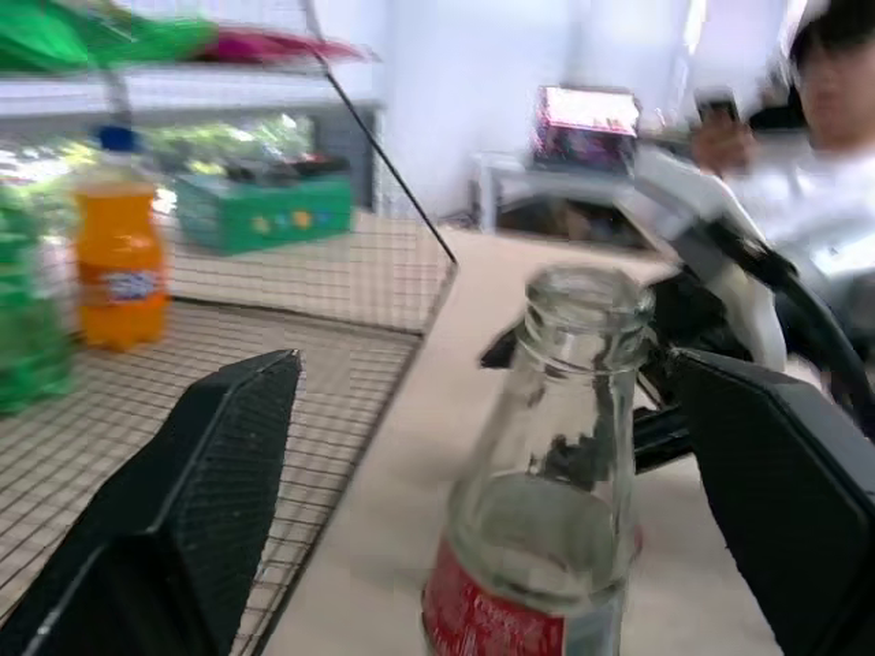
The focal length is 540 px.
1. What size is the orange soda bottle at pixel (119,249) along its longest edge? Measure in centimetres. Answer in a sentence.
Judging from the image, the orange soda bottle at pixel (119,249) is about 15.8 cm long.
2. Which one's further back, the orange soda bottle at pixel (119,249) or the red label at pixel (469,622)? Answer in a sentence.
As for the orange soda bottle at pixel (119,249) and the red label at pixel (469,622), the farther away is the orange soda bottle.
